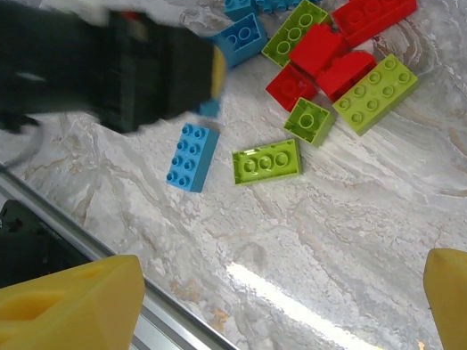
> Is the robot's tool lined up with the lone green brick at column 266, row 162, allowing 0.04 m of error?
No
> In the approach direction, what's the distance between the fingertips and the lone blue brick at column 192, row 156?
Approximately 23.0 cm
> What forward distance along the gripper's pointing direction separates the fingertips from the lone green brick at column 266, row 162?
Approximately 20.8 cm
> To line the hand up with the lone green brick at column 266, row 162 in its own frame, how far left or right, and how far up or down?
Left 1.2 cm, down 8.5 cm
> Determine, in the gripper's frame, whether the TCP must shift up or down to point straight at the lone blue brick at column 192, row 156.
Down
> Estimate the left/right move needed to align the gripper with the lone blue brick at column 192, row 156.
Left 8.4 cm
